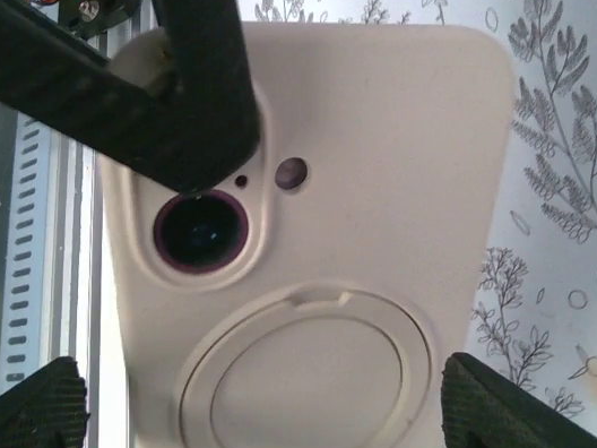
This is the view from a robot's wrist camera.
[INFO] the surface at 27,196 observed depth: 31.9 cm
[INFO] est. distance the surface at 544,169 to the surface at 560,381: 7.8 cm
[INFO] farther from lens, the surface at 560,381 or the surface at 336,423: The surface at 560,381
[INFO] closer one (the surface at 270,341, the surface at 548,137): The surface at 270,341
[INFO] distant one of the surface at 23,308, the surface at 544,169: The surface at 23,308
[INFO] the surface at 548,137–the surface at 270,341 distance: 15.5 cm
